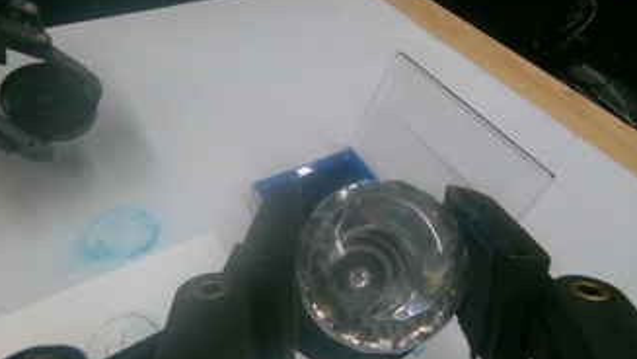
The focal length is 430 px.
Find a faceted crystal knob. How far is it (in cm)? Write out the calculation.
Location: (382, 254)
Edge pixels: (381, 182), (381, 352)
Apparent size = 352 - 182 = 170 px
Actual size ≈ 3.3 cm
Distance from the camera = focal length * actual size / apparent size = 430 * 3.3 / 170 = 8.3 cm
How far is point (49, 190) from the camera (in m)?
0.306
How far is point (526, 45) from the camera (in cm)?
153.3
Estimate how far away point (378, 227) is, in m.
0.087
